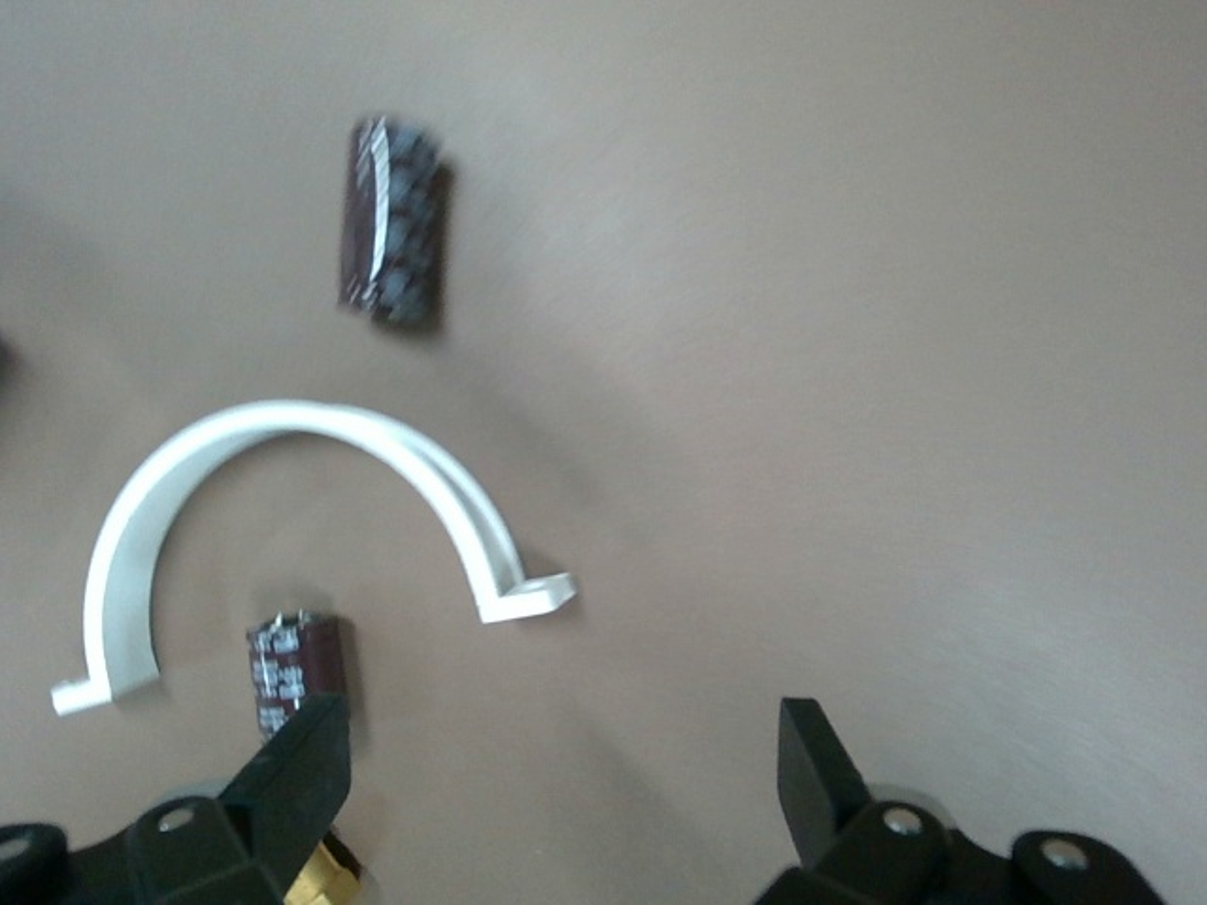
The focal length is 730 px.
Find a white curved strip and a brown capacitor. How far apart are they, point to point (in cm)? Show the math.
White curved strip: pixel (119, 651), depth ≈ 27.4 cm
Brown capacitor: pixel (295, 651), depth ≈ 25.0 cm
Offset across the image ≈ 7.7 cm
Depth offset = 27.4 − 25.0 = 2.4 cm
Distance = √(offset across the image² + depth offset²) = √(7.7² + 2.4²) = 8.1 cm
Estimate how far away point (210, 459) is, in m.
0.274
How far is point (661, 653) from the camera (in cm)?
25.9
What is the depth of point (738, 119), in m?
0.248
